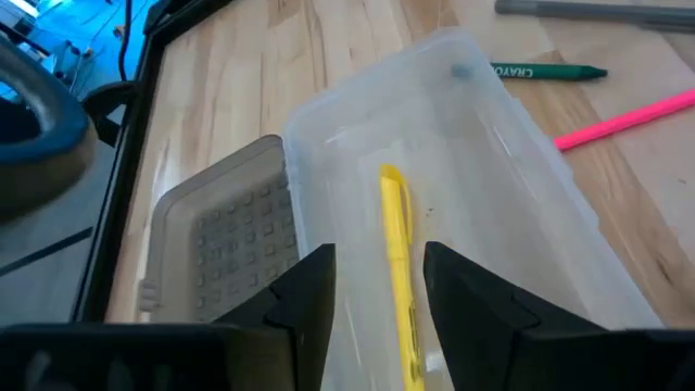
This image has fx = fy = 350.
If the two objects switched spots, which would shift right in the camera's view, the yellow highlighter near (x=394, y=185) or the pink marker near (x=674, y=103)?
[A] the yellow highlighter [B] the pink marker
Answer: A
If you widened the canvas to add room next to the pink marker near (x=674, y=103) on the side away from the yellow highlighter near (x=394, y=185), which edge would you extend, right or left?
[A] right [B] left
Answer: A
